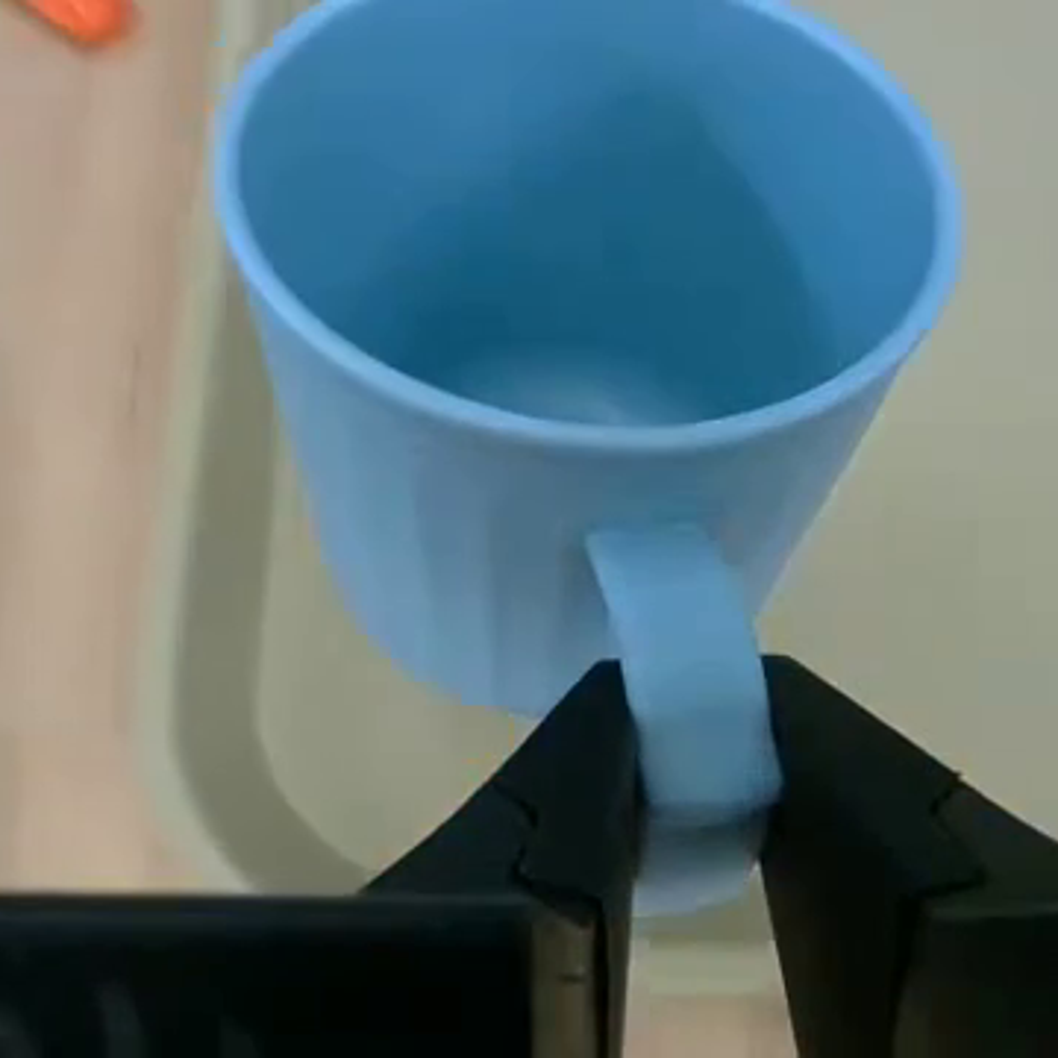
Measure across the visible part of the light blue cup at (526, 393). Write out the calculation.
Real size ≈ 6.7 cm
Edge pixels: (250, 298), (825, 496)
Size in the image = √((825 − 250)² + (496 − 298)²) = 608 px
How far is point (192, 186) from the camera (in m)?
0.276
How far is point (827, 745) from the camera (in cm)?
7.9
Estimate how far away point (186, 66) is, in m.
0.288
